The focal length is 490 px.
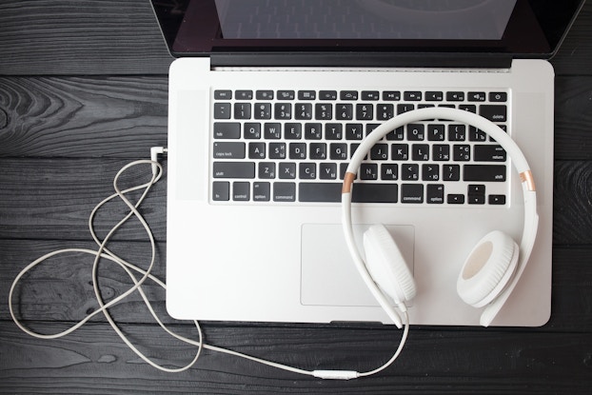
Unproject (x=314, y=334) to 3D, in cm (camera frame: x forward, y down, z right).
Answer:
(62, 17, 2)

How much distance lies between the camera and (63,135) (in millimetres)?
638

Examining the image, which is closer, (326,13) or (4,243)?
(326,13)

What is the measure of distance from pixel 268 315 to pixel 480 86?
36cm

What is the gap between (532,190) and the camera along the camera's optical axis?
20.6 inches

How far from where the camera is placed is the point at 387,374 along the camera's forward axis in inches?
24.1

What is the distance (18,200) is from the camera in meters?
0.64

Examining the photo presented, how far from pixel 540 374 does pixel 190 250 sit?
1.49ft

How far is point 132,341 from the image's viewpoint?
627 millimetres

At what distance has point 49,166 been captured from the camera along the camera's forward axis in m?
0.64

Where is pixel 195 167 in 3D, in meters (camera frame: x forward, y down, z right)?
(0.56, -0.03, -0.12)

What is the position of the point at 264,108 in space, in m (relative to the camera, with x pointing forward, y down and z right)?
(0.56, -0.10, -0.04)

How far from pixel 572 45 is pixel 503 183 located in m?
0.22

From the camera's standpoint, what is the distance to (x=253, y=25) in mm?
537

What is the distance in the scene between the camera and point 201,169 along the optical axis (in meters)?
0.56

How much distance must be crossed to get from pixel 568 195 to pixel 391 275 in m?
0.27

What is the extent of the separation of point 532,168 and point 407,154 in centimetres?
14

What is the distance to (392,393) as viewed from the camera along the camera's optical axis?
61 cm

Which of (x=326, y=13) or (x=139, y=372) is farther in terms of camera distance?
(x=139, y=372)

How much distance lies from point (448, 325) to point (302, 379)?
7.7 inches
